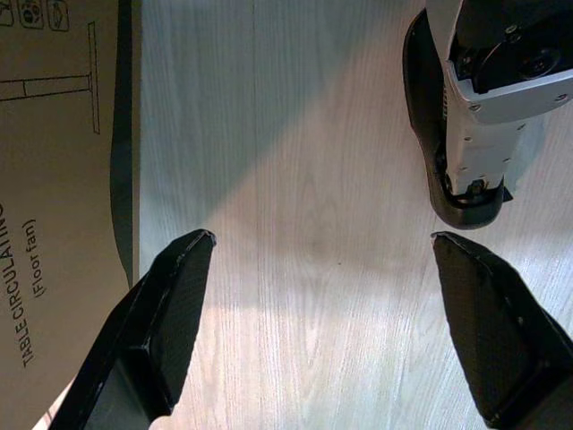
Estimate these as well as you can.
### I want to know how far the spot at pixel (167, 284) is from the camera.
The spot at pixel (167, 284) has a depth from the camera of 0.077 m.

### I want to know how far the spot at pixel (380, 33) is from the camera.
The spot at pixel (380, 33) has a depth from the camera of 0.318 m.

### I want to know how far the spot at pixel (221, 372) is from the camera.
The spot at pixel (221, 372) has a depth from the camera of 0.523 m.

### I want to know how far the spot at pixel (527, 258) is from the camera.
The spot at pixel (527, 258) has a depth from the camera of 0.404 m.

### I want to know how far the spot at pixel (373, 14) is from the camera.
The spot at pixel (373, 14) has a depth from the camera of 0.312 m.

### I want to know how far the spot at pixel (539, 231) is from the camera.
The spot at pixel (539, 231) has a depth from the camera of 0.387 m.

